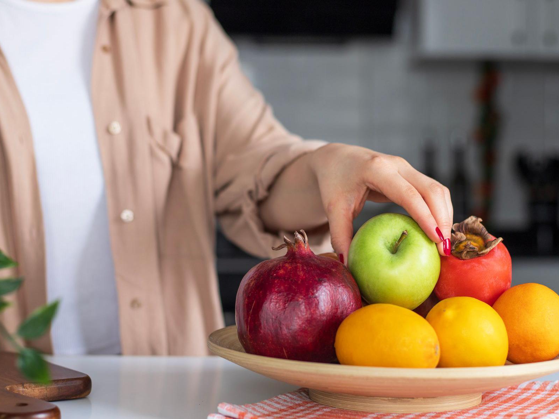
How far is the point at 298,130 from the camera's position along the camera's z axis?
10.1ft

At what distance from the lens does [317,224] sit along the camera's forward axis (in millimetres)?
1009

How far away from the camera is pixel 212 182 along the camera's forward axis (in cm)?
121

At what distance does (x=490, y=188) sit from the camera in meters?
3.03

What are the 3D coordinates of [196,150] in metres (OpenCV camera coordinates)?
(-0.14, -0.10, 1.16)

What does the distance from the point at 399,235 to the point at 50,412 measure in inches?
13.9

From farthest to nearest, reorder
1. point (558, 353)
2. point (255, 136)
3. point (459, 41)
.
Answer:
1. point (459, 41)
2. point (255, 136)
3. point (558, 353)

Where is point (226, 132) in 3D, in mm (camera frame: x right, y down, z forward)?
(-93, -133, 1175)

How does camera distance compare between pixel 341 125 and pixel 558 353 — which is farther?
pixel 341 125

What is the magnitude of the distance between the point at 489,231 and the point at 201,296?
1974mm

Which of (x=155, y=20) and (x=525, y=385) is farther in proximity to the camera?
(x=155, y=20)

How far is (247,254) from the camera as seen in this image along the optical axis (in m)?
2.44

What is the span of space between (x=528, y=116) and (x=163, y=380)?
2731mm

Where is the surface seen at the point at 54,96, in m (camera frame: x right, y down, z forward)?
(-0.37, -0.18, 1.10)

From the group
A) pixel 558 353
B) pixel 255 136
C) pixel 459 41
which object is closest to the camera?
pixel 558 353

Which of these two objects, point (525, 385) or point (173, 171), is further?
point (173, 171)

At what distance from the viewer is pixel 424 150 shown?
3033 mm

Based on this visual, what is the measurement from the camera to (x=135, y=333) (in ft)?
3.64

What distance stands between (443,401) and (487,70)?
8.81 feet

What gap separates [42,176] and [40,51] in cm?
21

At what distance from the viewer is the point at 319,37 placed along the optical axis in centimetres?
283

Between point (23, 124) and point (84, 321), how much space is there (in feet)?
1.10

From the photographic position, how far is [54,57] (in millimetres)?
1109
